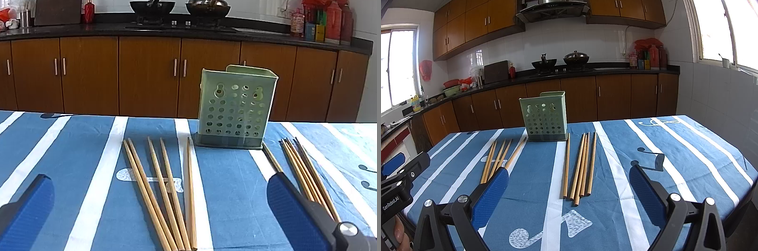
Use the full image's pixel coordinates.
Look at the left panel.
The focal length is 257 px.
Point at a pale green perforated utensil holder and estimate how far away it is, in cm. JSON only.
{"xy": [234, 107], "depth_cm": 42.5}
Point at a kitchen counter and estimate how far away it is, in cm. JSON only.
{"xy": [164, 30], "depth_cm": 146.3}
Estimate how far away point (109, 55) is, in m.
1.492
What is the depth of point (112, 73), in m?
1.531
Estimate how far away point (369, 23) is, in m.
1.465
